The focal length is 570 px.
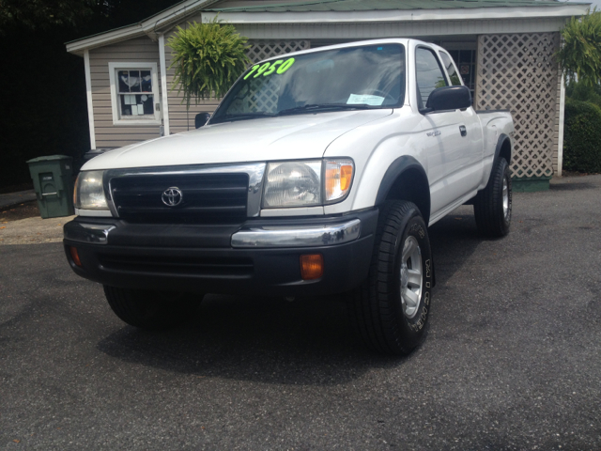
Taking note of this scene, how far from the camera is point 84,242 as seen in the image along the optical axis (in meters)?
2.98

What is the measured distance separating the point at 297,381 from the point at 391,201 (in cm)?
108

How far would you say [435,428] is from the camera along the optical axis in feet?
7.82

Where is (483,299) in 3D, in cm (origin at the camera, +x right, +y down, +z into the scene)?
(129, 52, 406)

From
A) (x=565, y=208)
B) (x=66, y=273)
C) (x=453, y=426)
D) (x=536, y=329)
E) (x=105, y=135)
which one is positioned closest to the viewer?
(x=453, y=426)

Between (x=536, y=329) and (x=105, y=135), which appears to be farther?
(x=105, y=135)

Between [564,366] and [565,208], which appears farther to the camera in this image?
[565,208]

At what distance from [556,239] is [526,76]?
5408 mm

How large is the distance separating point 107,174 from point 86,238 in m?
0.35

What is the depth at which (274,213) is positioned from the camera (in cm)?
262

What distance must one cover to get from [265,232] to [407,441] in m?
1.05

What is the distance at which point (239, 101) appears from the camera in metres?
4.32

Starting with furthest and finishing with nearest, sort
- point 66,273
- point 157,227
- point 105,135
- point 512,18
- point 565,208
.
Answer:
point 105,135, point 512,18, point 565,208, point 66,273, point 157,227

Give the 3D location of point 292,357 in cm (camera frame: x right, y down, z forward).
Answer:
(-4, 73, 319)

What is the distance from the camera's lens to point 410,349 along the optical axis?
121 inches

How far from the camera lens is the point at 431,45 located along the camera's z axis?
4602 millimetres

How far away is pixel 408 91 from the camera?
12.2 feet

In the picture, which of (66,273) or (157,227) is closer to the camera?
(157,227)

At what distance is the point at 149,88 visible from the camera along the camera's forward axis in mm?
13078

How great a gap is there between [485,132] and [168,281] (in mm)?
3668

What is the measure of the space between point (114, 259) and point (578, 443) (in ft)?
7.41

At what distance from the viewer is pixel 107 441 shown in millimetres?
2412

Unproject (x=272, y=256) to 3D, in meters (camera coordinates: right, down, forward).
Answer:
(-0.12, 0.14, 2.54)
